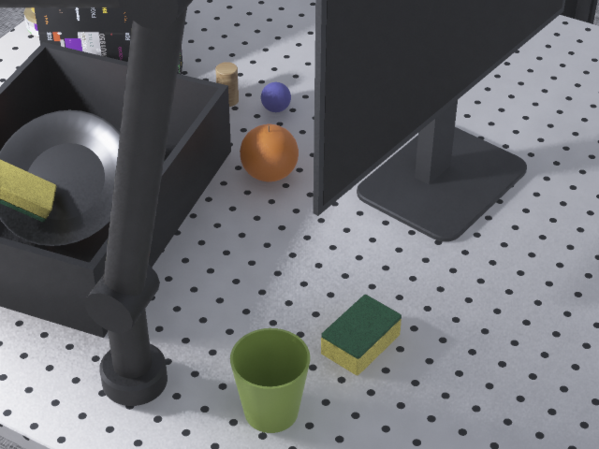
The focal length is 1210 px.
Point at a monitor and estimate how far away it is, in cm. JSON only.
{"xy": [408, 92], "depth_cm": 152.5}
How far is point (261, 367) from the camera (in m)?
1.432
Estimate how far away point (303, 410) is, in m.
1.439
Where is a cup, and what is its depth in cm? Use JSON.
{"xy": [270, 368], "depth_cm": 143.6}
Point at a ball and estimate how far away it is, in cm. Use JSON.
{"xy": [275, 96], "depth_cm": 183.5}
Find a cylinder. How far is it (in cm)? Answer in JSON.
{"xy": [230, 79], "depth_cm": 184.3}
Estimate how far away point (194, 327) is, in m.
1.536
